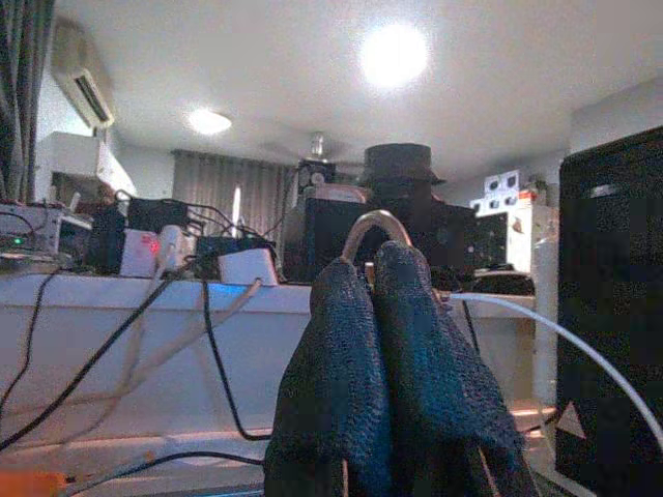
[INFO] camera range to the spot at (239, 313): 55.2 centimeters
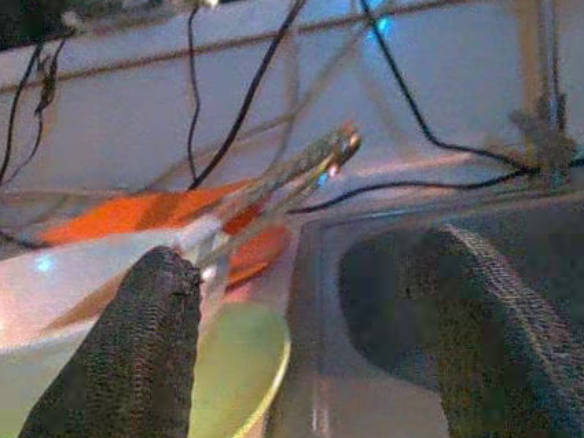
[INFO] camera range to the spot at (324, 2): 57.0 centimeters
